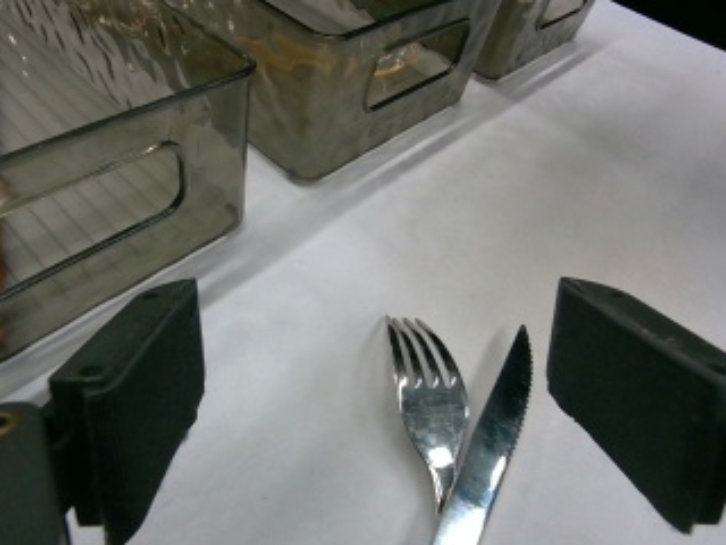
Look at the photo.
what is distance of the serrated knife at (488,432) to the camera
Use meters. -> About 0.172 meters.
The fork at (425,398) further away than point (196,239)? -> Nope.
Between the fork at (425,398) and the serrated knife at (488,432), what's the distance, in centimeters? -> About 2.6 centimeters.
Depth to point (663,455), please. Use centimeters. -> About 7.5 centimeters.
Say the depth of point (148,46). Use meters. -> About 0.205 meters.
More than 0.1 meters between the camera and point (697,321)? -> Yep.
